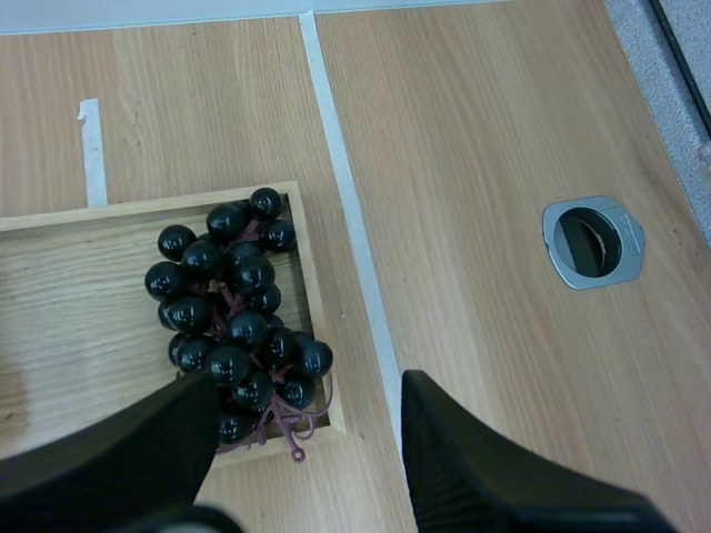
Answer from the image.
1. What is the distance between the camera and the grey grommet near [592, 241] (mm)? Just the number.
321
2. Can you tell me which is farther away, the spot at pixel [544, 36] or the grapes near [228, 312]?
spot at pixel [544, 36]
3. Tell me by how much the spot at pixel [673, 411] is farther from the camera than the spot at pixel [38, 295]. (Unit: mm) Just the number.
44
